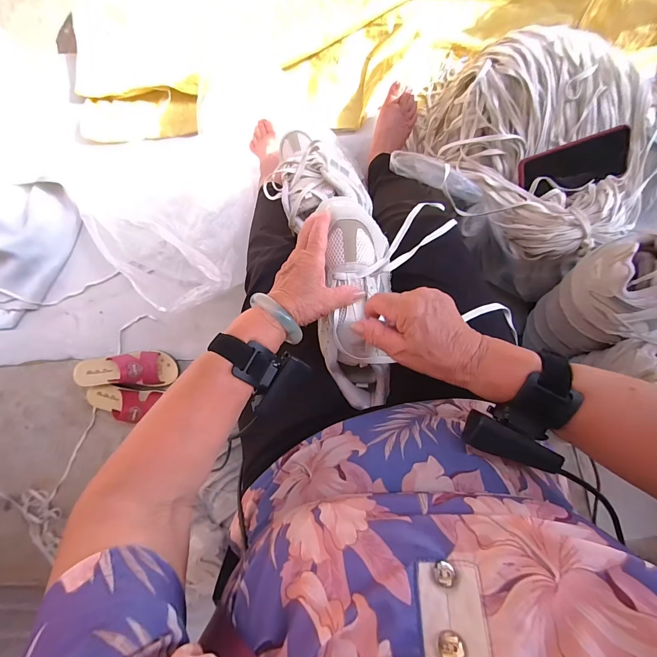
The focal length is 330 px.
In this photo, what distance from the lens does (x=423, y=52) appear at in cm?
74.2

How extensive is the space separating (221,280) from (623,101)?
2.442ft

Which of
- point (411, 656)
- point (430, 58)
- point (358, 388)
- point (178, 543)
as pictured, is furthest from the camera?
point (430, 58)

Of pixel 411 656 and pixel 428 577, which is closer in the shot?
pixel 411 656

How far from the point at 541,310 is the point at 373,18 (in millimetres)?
757

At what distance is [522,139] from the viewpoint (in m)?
0.536

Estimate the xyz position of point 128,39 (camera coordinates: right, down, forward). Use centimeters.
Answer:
(-48.4, -69.9, 78.7)

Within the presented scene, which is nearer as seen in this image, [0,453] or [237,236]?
[237,236]

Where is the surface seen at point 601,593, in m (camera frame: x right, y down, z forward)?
(0.139, 0.135, 0.166)

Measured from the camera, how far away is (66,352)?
0.835m

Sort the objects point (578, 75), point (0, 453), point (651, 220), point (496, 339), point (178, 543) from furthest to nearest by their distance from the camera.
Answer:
point (0, 453)
point (651, 220)
point (578, 75)
point (496, 339)
point (178, 543)

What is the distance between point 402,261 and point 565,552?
0.961 feet

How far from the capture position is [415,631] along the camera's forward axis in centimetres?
17.0

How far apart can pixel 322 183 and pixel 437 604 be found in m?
0.479

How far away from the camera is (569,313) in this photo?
0.499 meters

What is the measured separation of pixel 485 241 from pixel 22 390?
118.4 cm

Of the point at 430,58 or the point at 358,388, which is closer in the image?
the point at 358,388

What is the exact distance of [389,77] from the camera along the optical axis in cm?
73.6

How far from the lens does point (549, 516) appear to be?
20.4cm

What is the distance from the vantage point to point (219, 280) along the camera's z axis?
619mm

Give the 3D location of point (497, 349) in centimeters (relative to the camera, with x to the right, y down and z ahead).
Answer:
(13.5, 1.7, 26.1)

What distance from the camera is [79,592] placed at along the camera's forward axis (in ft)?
0.594

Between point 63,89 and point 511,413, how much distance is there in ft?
4.116
